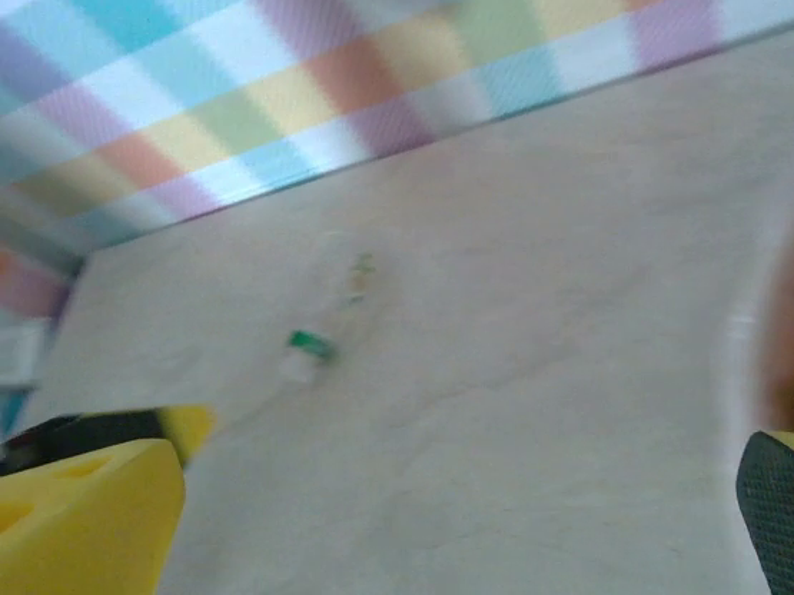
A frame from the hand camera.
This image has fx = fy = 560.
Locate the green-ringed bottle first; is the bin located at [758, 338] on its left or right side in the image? right
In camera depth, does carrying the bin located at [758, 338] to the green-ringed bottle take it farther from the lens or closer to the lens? farther
